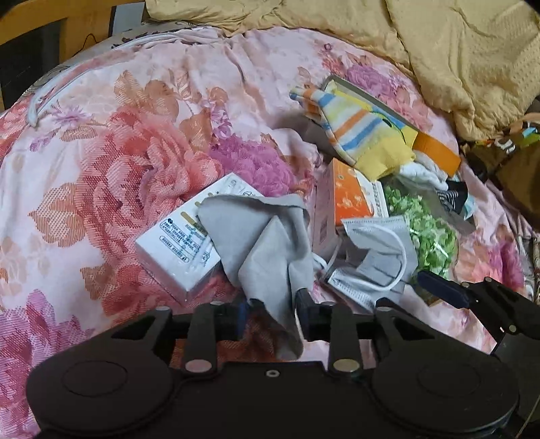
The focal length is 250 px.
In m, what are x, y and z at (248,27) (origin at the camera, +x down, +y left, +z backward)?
(-0.497, 0.058, -0.459)

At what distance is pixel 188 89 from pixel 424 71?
22.77 inches

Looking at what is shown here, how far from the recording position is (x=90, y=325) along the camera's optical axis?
120mm

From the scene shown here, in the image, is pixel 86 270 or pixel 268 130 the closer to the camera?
pixel 86 270

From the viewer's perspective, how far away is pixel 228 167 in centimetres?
24.8

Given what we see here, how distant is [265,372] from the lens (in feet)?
0.195

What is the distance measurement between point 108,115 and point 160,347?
0.174 m

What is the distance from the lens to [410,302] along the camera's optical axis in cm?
23.6

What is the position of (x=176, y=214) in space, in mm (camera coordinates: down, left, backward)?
(-13, 70, -175)

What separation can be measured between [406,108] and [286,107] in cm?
33.7

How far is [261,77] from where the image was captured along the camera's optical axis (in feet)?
1.255

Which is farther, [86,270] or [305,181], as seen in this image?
[305,181]

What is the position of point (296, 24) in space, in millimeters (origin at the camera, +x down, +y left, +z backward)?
(-517, -59, -467)

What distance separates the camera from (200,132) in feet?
0.813

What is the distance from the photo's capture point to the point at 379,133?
288 mm

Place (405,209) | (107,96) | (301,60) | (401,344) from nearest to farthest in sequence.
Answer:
(401,344)
(107,96)
(405,209)
(301,60)

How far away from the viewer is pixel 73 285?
120 millimetres

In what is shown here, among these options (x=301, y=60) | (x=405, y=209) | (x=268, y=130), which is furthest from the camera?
(x=301, y=60)

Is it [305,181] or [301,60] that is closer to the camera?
[305,181]

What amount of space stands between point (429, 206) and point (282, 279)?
0.896 ft

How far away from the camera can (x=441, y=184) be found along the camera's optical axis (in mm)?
311

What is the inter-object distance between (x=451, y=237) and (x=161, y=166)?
0.347 m

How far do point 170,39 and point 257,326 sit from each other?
0.426m
